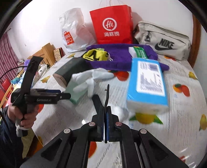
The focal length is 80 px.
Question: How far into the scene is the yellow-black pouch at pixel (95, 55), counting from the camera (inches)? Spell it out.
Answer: Thirteen inches

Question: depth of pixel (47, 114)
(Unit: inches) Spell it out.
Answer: Eight inches

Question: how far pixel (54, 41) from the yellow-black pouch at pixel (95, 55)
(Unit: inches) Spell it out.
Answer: Thirty-one inches

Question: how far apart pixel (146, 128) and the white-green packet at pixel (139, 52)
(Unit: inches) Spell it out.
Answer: Eleven inches

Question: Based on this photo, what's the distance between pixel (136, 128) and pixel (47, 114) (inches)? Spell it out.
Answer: Eleven inches

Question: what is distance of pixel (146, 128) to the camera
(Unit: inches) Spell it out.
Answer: Six inches

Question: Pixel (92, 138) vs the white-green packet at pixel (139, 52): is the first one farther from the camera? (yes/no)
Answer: No

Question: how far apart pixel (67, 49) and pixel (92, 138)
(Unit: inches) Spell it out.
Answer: Twenty-six inches

